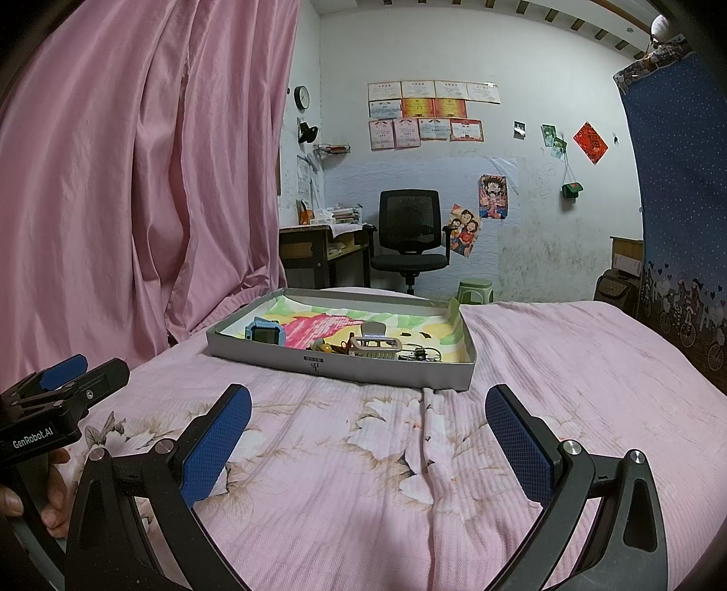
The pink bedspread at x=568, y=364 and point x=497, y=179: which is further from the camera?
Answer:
point x=497, y=179
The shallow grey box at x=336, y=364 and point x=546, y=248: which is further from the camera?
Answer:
point x=546, y=248
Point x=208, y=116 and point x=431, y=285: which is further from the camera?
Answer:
point x=431, y=285
